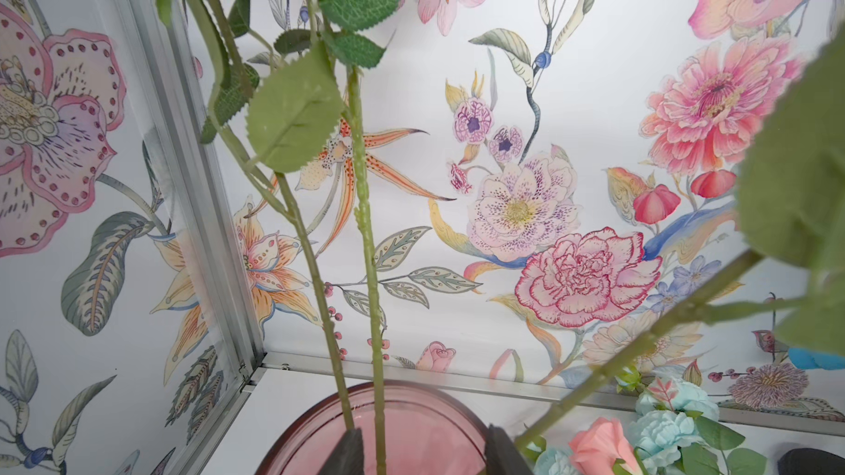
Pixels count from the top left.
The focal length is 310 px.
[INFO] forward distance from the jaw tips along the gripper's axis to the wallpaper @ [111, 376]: 15.0 cm
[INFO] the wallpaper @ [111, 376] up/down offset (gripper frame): 12.1 cm down
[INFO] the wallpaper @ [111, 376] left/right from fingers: 28.7 cm left
